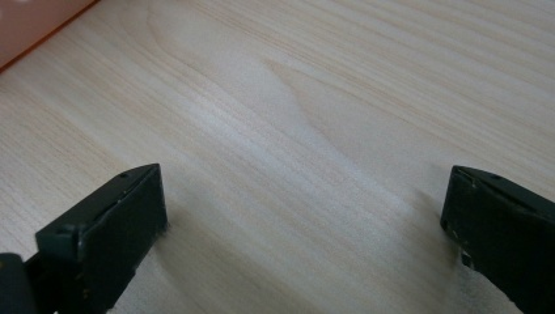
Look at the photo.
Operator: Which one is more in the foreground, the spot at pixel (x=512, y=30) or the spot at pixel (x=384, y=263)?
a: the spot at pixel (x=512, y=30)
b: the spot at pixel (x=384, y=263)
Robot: b
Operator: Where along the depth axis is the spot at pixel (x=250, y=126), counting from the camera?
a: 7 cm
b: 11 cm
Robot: b
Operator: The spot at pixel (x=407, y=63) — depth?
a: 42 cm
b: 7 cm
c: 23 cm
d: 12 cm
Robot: d
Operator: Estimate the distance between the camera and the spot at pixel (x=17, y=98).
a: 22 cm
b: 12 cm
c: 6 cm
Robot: b
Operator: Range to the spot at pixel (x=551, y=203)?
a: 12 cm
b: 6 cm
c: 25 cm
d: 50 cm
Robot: b
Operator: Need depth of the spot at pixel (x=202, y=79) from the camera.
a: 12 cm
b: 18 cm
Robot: a
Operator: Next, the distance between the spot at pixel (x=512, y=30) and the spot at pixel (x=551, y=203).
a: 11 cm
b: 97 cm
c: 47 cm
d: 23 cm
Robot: a
